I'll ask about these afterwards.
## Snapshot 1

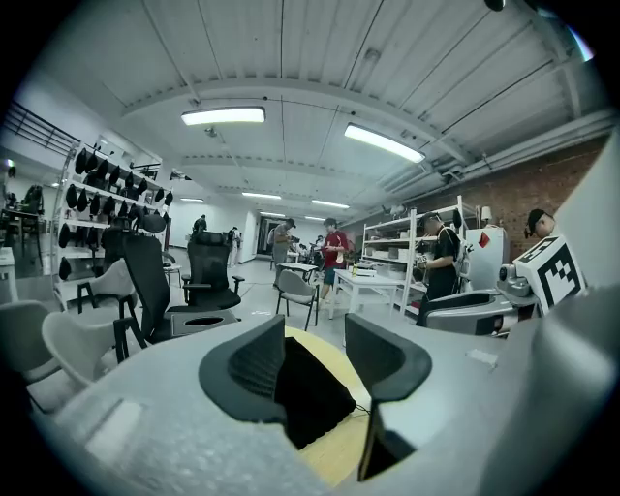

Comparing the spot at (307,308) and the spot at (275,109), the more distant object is the spot at (307,308).
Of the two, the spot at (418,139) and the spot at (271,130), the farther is the spot at (271,130).
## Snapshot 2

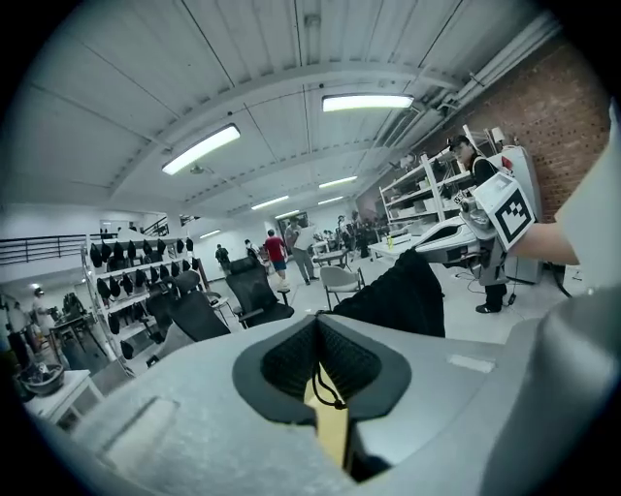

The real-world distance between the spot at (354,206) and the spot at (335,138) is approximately 2.9 metres.
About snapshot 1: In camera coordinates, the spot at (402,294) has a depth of 2.6 metres.
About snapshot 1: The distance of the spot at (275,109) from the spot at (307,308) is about 3.1 metres.
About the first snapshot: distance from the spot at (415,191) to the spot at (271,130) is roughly 3.3 metres
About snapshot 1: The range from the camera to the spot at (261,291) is 3.0 metres.
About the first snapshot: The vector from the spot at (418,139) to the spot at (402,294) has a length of 2.8 metres.
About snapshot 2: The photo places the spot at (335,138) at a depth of 2.5 metres.
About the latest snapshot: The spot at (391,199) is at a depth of 3.6 metres.
